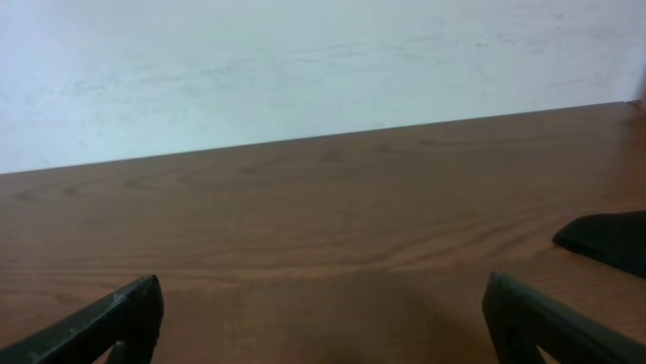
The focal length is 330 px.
[request] Which way to the dark fabric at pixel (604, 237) from the tool tip, left or right?
[reply] right
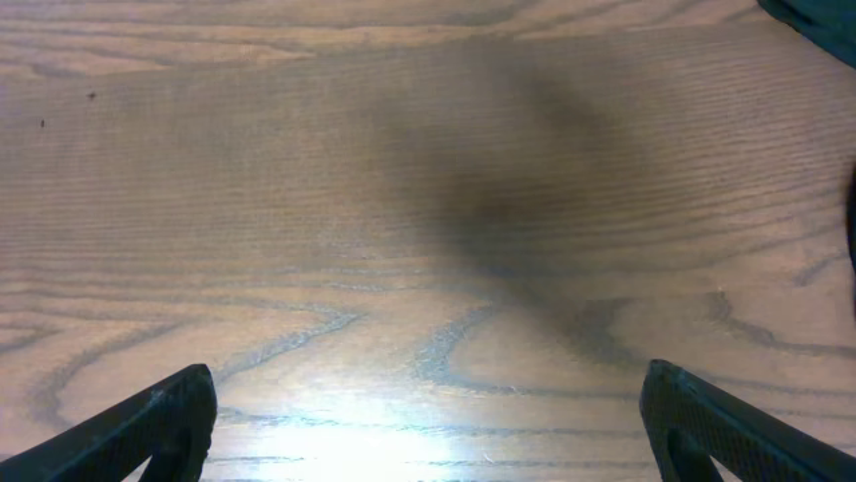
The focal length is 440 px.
[request] Which way to the dark fabric at pixel (833, 34) from the tool tip, left or right?
[reply] right
